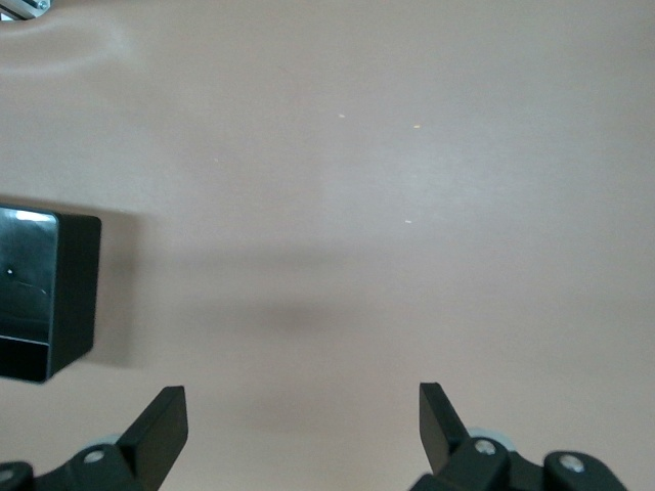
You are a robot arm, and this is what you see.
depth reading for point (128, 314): 63.7 cm
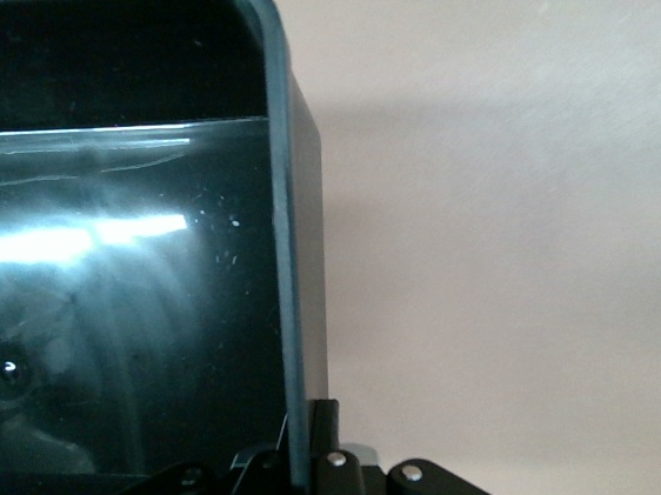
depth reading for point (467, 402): 34.5 cm
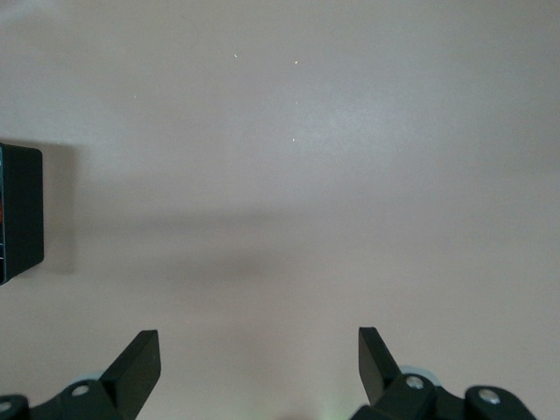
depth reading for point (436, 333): 66.5 cm
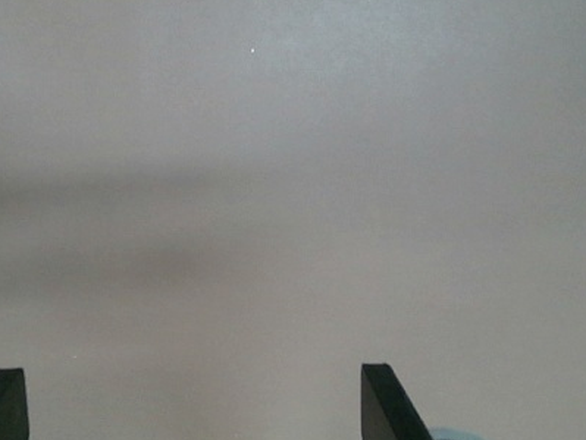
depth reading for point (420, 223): 66.2 cm
